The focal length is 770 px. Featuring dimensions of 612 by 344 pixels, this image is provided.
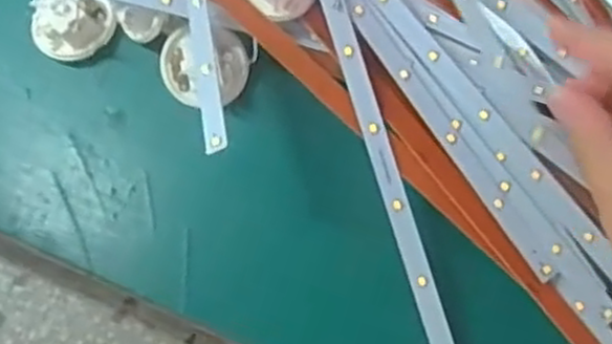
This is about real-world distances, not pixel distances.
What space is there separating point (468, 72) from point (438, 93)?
0.055ft

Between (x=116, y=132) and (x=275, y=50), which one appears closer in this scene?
(x=275, y=50)

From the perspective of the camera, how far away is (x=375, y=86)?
0.32m

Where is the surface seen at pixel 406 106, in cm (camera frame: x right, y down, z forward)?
(4.3, -2.7, 32.2)

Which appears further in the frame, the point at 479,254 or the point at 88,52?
the point at 88,52

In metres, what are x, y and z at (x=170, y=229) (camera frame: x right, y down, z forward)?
(-0.059, 0.026, 0.351)

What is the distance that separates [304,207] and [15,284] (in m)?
0.90

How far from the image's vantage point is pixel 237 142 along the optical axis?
0.35 meters

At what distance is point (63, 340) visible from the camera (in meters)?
1.10

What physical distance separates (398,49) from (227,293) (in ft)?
0.42

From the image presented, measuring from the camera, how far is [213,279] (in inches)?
13.51

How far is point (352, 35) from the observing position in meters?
0.33

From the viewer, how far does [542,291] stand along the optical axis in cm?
30.6

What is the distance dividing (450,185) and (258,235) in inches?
3.48

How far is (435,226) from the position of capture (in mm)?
320

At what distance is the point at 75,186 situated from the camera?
1.189 feet

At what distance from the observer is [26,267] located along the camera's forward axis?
112.8cm

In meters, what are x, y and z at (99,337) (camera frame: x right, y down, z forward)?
(-0.283, 0.231, 1.094)

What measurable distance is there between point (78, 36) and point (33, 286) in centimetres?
83.2

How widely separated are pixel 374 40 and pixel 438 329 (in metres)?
0.12
